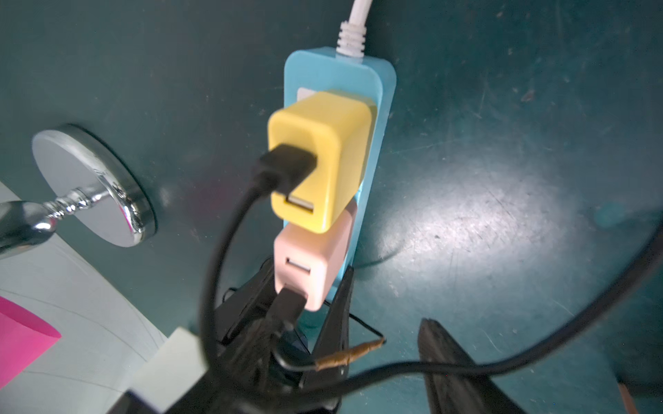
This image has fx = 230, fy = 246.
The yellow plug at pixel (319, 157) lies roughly 0.07 m from the fingertips.
